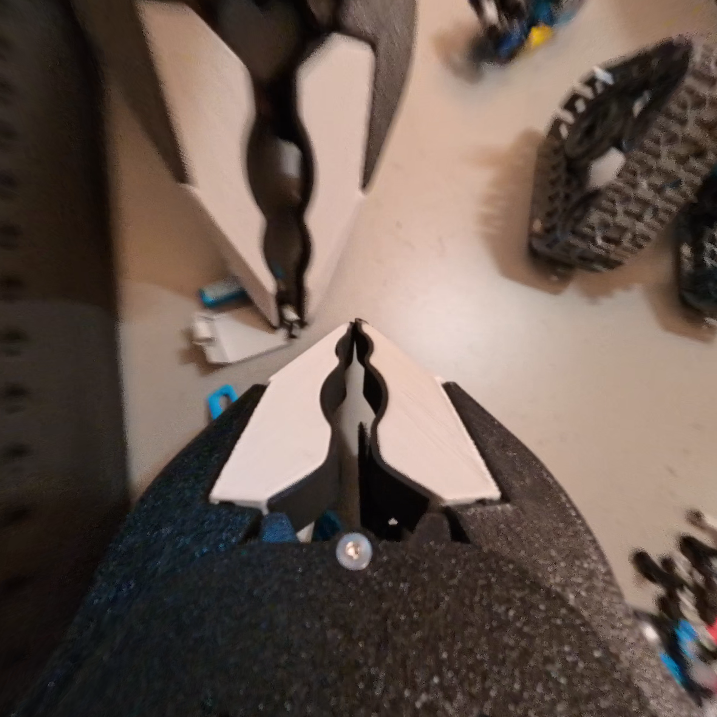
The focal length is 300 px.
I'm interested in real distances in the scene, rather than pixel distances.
measured distance the point at (3,380) to the point at (544,57) ... 36.9 centimetres
lens-to-point at (3,380) distance ... 11.1 centimetres
the point at (181,324) range from camera ... 14.4 centimetres
the point at (687,347) distance from viewpoint ... 20.4 centimetres
far object the point at (56,9) vs the point at (164,507) ... the point at (56,9)
the point at (432,280) camera range ... 17.5 centimetres
